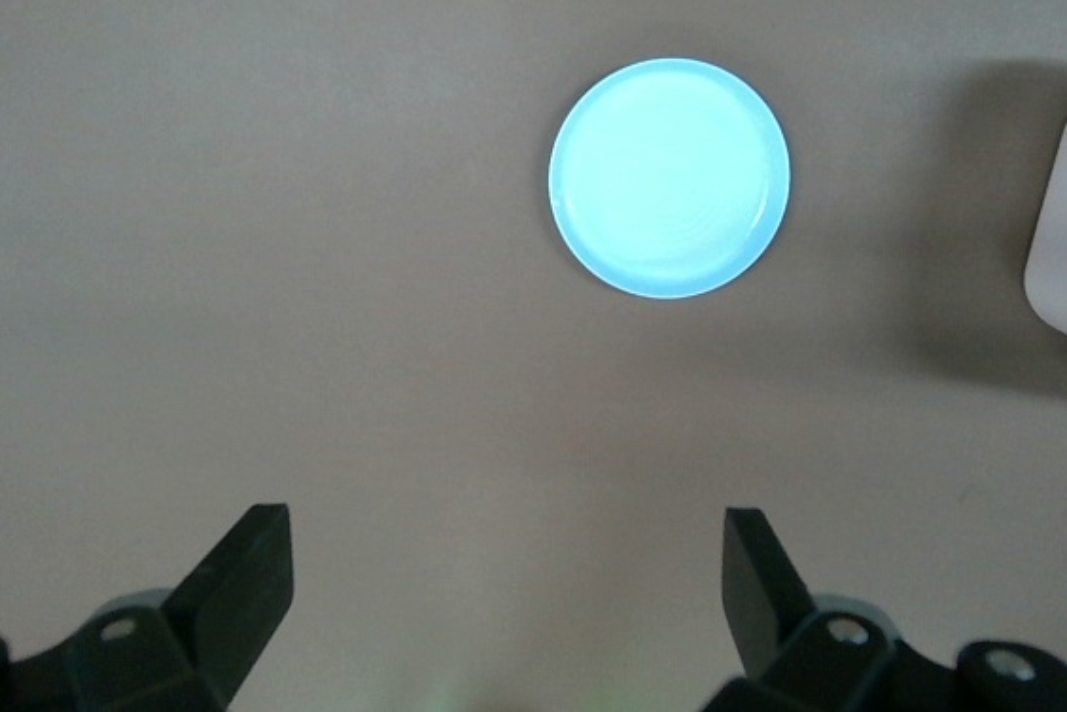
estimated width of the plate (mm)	186
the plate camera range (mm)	579
